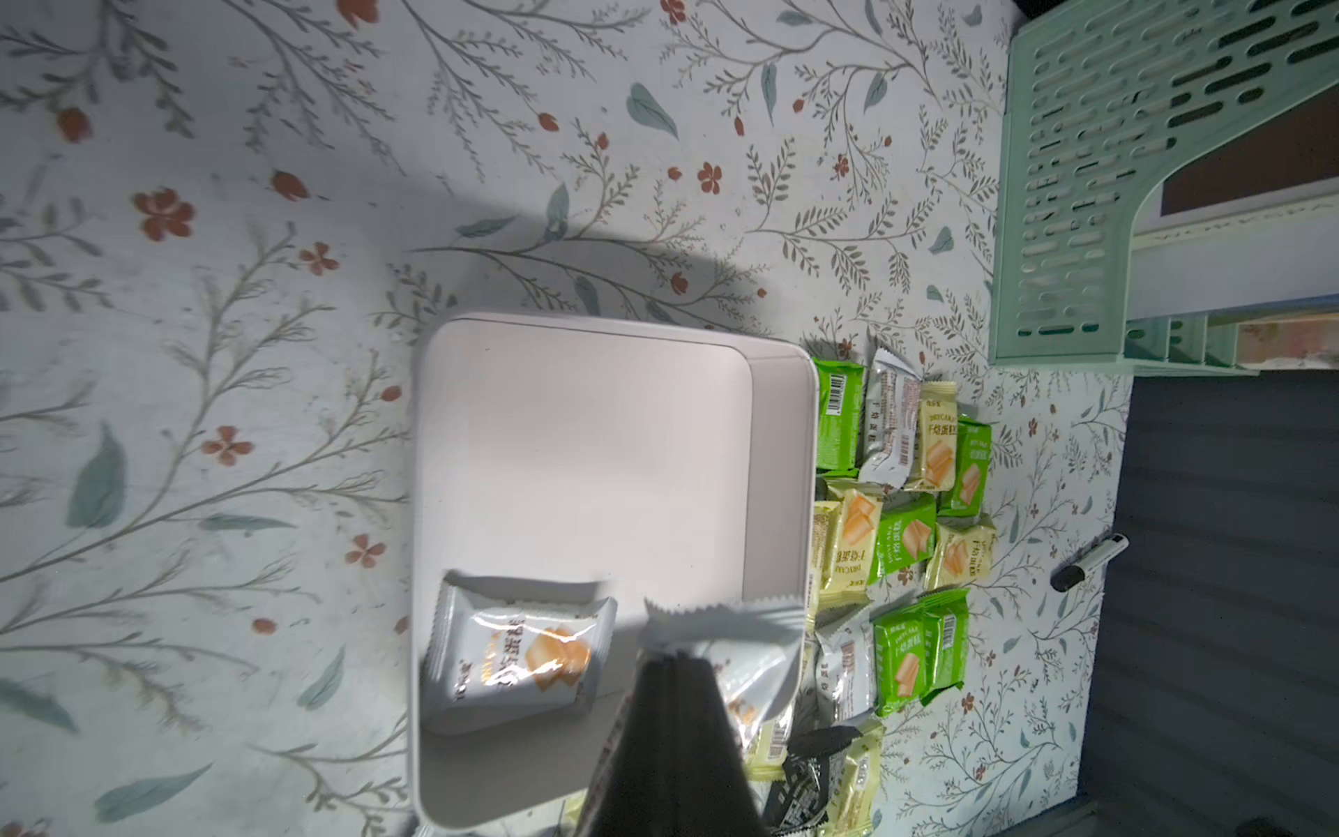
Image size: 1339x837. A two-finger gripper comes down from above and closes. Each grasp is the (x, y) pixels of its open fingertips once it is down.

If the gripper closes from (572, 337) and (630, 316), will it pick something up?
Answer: No

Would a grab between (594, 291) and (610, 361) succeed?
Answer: Yes

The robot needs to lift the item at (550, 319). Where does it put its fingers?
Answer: [[540, 283], [559, 356]]

